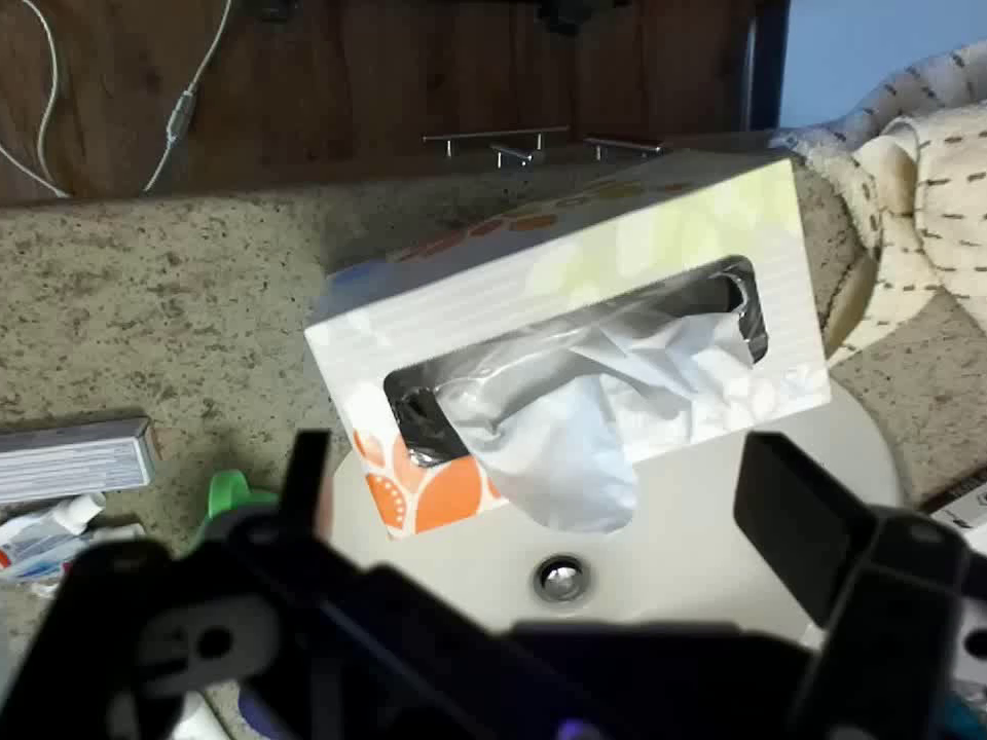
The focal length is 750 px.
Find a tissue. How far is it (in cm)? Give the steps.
Pixel: (593, 392)
Opposite edges: (477, 460), (751, 368)
Size in pixels = √((751 − 477)² + (460 − 368)²) = 289 px
Actual size ≈ 12.6 cm
Depth = focal length × actual size ÷ size in pixels = 750 × 12.6 ÷ 289 = 32.7 cm
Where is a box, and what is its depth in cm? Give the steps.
Pixel: (68, 460)
Opposite edges: (29, 432), (37, 499)
Size in pixels = √((37 − 29)² + (499 − 432)²) = 67 px
Actual size ≈ 4.3 cm
Depth = focal length × actual size ÷ size in pixels = 750 × 4.3 ÷ 67 = 48.1 cm
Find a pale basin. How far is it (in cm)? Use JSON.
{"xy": [675, 568], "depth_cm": 66.8}
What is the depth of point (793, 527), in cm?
13.9
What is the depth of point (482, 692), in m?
0.075
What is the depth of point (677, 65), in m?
1.199
